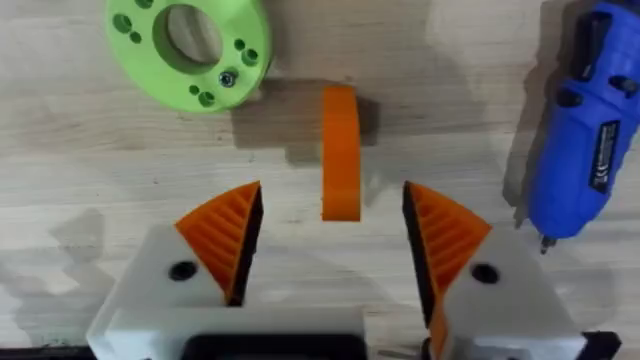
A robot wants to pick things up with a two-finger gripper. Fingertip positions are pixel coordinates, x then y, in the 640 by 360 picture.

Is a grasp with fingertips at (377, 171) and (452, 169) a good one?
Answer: No

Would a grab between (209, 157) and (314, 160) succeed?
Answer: No

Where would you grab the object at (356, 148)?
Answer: [[302, 158], [378, 158]]

